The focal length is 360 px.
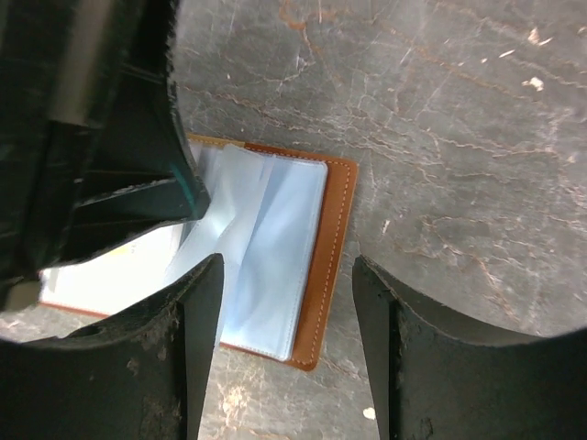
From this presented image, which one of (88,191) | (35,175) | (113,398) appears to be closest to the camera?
(113,398)

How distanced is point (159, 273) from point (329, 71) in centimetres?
13.8

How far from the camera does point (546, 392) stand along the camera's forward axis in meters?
0.043

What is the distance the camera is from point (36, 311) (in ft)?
0.628

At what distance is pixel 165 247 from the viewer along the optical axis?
0.178m

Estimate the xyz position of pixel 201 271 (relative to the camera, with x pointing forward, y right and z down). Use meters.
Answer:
(0.122, -0.031, 0.017)

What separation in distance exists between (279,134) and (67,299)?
142mm

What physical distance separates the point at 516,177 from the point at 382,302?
142 millimetres

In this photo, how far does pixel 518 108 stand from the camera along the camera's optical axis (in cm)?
19.5

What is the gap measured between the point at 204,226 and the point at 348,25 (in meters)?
0.131

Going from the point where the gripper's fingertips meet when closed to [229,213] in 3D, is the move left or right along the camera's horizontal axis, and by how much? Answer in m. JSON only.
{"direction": "left", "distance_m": 0.027}

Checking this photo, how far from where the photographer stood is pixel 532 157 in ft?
0.642

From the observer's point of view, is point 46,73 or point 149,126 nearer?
point 46,73

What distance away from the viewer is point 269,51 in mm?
190

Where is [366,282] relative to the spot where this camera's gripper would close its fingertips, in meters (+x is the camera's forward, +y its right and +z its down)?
(-0.026, 0.028, 0.003)

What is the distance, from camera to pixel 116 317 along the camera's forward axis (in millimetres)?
85

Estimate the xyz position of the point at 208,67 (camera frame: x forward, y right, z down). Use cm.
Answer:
(19.0, -4.4, -8.2)

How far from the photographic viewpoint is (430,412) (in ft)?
0.232

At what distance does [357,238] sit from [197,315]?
0.109 m

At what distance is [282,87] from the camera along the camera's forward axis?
0.191 m

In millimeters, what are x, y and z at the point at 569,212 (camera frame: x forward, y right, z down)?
(197, 154, -5)

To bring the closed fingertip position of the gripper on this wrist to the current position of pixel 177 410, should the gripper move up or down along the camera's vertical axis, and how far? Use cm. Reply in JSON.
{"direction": "down", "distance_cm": 2.9}

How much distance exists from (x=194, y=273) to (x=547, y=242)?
19.1cm

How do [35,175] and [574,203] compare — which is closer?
[35,175]

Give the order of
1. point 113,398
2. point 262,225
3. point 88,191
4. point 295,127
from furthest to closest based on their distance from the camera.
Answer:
point 295,127 → point 262,225 → point 88,191 → point 113,398

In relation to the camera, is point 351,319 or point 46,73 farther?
point 351,319

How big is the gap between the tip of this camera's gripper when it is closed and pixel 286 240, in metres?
0.022
